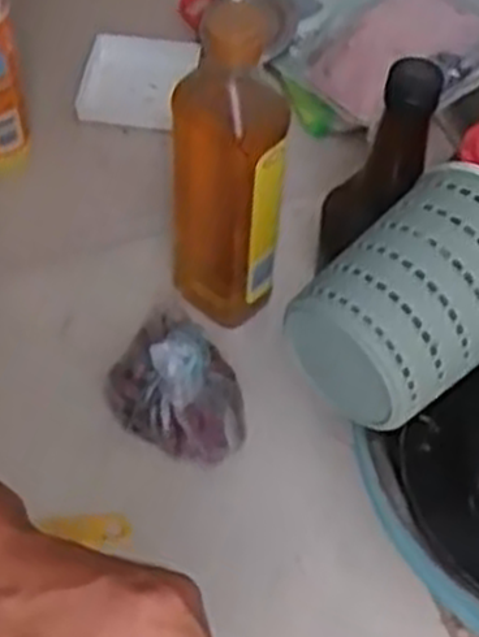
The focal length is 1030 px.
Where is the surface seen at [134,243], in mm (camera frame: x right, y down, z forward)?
(-80, -58, 786)

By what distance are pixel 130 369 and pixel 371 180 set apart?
189mm

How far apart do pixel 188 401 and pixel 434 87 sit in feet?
0.751

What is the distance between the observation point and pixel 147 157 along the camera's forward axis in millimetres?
809

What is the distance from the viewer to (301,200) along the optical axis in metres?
0.760

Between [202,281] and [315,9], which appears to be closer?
[202,281]

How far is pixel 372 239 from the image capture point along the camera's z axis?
1.638ft

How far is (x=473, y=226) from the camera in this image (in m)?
0.499

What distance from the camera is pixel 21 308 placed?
2.393 feet

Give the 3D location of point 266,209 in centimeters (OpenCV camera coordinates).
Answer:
(1.7, -6.7, 63.5)

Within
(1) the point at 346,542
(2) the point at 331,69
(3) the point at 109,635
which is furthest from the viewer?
(2) the point at 331,69

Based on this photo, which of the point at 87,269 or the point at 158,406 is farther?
the point at 87,269

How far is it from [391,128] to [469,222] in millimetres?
109

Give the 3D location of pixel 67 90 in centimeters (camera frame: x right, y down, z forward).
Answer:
(-14.0, -18.6, 83.0)

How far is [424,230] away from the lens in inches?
19.74

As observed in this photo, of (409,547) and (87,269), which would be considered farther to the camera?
(87,269)

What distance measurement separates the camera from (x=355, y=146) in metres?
0.797

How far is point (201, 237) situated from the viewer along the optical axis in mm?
670

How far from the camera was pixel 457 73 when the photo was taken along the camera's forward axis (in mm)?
730

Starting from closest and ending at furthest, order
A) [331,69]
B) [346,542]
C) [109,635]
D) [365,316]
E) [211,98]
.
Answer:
[109,635]
[365,316]
[211,98]
[346,542]
[331,69]

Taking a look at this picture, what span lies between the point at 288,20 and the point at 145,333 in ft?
1.104

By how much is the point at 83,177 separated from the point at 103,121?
0.047 metres

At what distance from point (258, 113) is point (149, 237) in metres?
0.240
